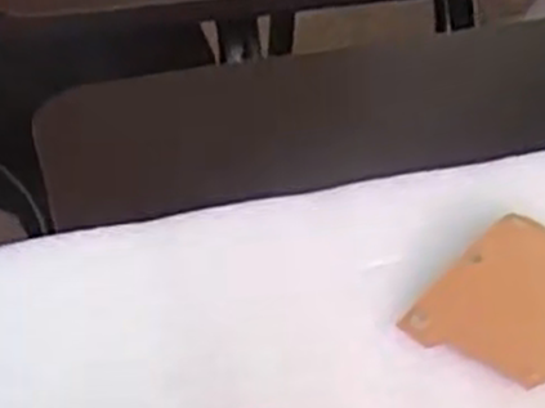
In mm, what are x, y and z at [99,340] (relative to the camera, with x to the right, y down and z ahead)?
(-63, 50, 363)

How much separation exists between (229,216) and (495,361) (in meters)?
0.121

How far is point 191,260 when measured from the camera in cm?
38.7

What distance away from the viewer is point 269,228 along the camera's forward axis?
402mm

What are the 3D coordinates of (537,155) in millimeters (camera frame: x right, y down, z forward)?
(114, -21, 436)

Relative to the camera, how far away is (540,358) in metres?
0.364

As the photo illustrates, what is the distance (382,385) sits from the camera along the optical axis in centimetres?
36.0

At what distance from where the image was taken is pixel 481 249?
0.393 m

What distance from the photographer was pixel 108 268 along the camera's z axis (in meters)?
0.385

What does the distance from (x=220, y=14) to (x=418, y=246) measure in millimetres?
246

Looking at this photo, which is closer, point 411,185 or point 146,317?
point 146,317

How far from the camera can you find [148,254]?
39.0 centimetres

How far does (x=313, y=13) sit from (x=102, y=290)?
269 mm

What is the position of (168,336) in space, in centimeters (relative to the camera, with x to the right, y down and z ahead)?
(-3.8, 4.8, 36.5)

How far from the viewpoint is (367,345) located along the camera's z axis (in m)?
0.369

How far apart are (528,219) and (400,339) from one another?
80mm

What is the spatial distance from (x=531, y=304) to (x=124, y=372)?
15.3 cm

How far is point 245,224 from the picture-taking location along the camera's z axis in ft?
1.333

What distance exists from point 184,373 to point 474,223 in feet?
0.438

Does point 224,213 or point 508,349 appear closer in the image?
point 508,349

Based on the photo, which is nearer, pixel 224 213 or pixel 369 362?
pixel 369 362

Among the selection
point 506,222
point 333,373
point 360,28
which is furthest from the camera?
point 360,28

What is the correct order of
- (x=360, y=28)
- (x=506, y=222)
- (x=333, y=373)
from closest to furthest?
1. (x=333, y=373)
2. (x=506, y=222)
3. (x=360, y=28)
